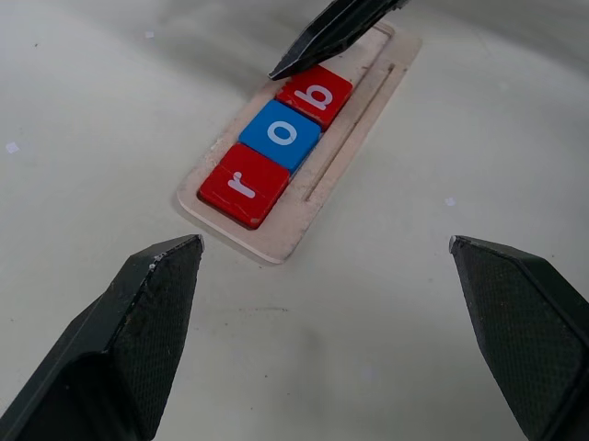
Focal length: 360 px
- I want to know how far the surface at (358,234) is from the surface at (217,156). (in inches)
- The distance is about 3.1in.
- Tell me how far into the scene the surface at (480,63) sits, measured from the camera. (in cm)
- Somewhere near 22.3cm.
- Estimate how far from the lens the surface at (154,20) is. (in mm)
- Depth: 208mm.
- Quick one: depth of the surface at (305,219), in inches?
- About 6.6in.
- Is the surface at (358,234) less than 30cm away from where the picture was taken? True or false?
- true
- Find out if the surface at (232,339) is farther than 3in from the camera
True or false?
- true
